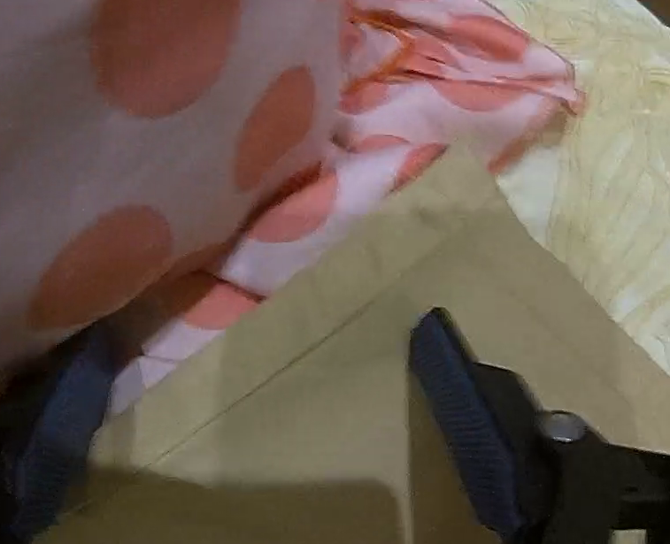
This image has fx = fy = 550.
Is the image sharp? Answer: No, it's somewhat blurry
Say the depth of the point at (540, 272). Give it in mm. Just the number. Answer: 119
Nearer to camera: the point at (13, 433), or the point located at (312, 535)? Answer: point at (13, 433)
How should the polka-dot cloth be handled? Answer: Pinch a loose fold gently and lift it slowly so it doesn't snag.
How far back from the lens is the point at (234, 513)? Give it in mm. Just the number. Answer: 98
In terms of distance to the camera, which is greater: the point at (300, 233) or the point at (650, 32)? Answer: point at (650, 32)
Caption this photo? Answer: A gripper reaches over a tan item beside pink fabric with coral polka dots.
